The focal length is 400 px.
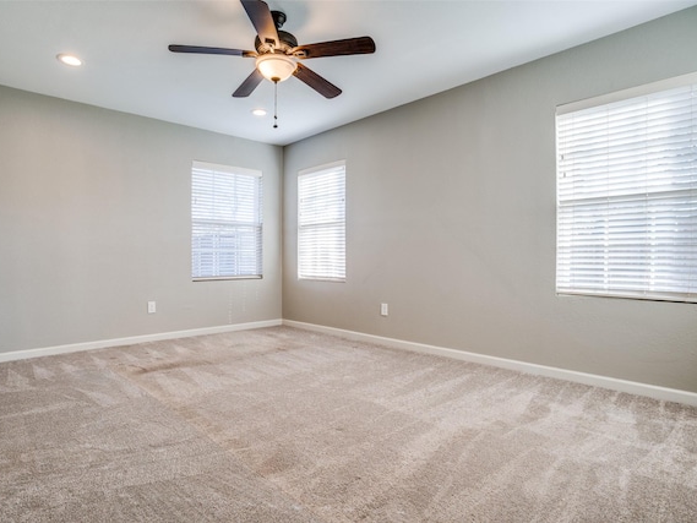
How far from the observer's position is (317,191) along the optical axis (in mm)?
5153

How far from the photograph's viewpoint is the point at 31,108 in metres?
3.66

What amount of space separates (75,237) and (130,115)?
1.44m

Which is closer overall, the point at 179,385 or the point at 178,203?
the point at 179,385

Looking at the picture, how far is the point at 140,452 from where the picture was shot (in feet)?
6.26

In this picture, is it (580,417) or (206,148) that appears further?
(206,148)

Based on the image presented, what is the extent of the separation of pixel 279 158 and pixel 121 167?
6.85 feet

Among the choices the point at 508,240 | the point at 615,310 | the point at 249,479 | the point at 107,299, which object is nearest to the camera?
the point at 249,479

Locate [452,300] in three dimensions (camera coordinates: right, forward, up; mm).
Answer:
(978, 3767, -370)

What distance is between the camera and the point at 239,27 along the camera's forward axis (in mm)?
2656

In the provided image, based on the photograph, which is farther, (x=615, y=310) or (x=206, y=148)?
(x=206, y=148)

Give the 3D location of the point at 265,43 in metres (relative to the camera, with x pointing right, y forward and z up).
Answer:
(-0.51, 2.37, 1.32)

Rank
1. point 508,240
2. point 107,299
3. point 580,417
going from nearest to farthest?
point 580,417
point 508,240
point 107,299

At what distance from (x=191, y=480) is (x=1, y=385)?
227 centimetres

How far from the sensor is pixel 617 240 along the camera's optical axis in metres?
2.89

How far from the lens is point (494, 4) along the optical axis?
2.50m

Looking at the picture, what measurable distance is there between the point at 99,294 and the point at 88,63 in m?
2.23

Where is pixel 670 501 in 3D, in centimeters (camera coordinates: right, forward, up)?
(126, 160, -94)

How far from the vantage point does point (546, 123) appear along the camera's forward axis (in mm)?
3174

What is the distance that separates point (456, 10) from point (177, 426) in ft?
10.0

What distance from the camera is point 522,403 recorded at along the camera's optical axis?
2.62 meters

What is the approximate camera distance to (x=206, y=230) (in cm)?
492

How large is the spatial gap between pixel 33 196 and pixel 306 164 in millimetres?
2991
